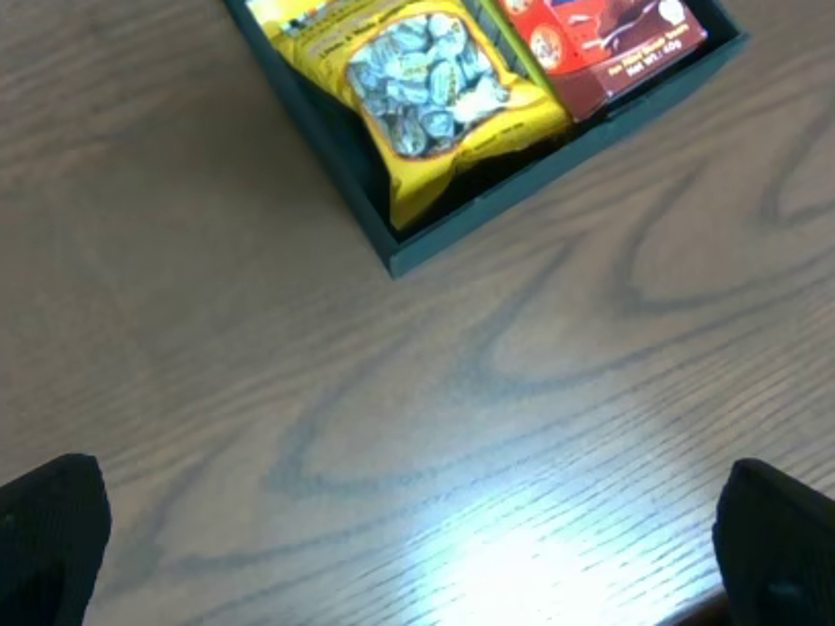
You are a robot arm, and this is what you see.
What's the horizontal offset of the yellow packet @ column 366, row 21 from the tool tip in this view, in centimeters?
left 2.1 centimeters
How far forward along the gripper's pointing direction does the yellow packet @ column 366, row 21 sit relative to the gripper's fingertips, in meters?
around 0.304 meters
